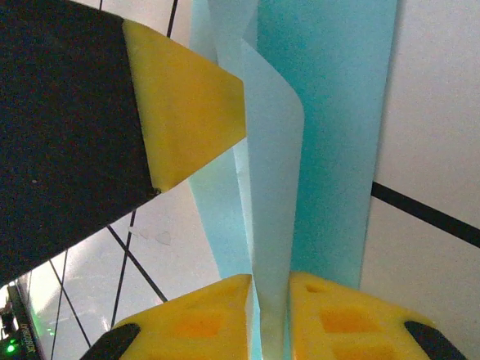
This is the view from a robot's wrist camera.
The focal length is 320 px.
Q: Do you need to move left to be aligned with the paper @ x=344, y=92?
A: No
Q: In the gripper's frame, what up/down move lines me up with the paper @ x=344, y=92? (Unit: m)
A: Up by 0.050 m
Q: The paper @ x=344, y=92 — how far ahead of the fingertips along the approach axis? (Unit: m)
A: 0.029 m
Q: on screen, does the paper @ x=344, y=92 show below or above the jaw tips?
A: Above
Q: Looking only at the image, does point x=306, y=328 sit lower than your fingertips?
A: Yes
